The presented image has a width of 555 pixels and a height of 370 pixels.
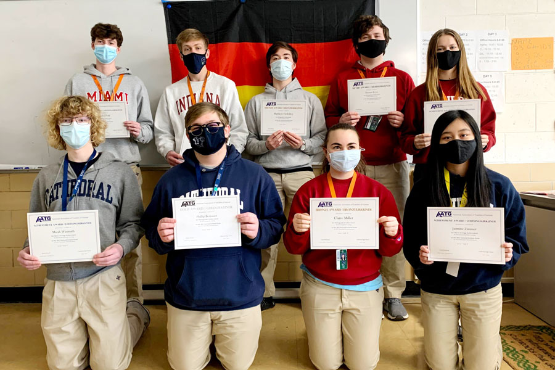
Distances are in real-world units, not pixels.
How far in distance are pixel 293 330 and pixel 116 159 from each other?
70.2 inches

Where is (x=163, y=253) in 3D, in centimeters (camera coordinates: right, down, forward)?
(-67, 40, 218)

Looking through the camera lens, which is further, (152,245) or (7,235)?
(7,235)

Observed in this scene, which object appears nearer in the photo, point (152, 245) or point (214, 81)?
point (152, 245)

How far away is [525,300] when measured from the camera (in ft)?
10.4

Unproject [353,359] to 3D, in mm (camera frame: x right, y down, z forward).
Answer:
(454, 1039, 2215)

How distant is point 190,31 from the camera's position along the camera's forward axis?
299 cm

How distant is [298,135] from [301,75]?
81cm

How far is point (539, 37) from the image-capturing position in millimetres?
3430

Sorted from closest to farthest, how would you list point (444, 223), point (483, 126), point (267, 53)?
1. point (444, 223)
2. point (483, 126)
3. point (267, 53)

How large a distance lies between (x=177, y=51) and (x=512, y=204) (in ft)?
9.72

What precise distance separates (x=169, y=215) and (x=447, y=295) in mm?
1701

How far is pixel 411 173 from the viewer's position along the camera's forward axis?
11.3 feet

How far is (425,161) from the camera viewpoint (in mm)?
2727

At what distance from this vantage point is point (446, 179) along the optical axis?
7.06 feet

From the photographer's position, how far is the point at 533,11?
343cm

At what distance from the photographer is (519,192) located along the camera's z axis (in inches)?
135

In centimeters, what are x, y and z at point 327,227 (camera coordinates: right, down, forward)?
(29, 24, 211)

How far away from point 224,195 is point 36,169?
7.75 feet

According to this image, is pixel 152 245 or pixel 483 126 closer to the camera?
pixel 152 245

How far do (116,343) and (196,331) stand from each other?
528 millimetres

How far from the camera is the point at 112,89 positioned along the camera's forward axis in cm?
317

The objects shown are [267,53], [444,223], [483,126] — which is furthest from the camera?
[267,53]
